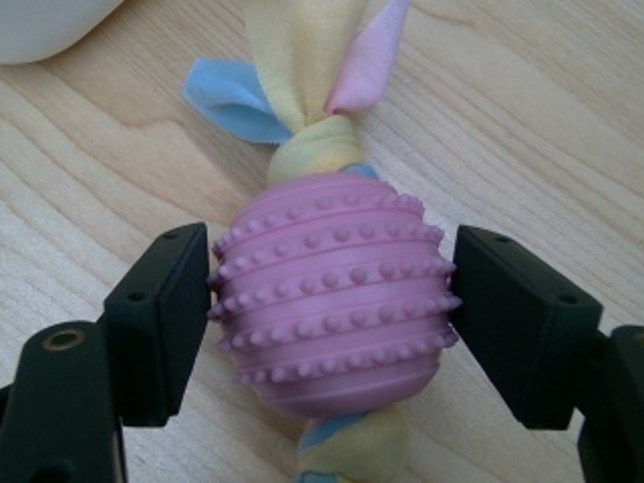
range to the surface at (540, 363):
3in
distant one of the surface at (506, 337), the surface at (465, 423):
the surface at (465, 423)
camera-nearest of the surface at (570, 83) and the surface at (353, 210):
the surface at (353, 210)
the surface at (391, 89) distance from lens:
6in
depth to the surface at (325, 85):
4in
